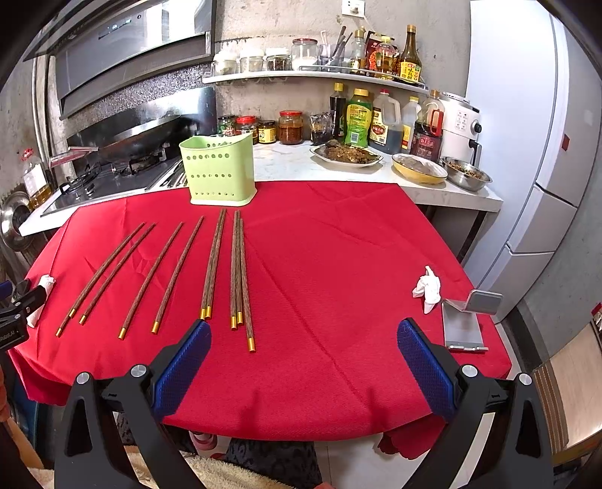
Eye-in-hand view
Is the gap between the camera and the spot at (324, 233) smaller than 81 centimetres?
yes
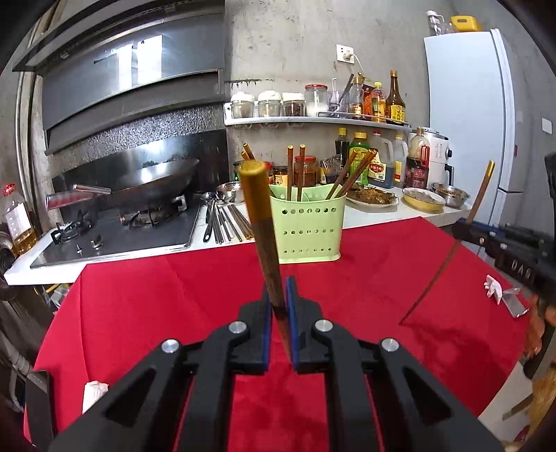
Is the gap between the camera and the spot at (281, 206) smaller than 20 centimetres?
no
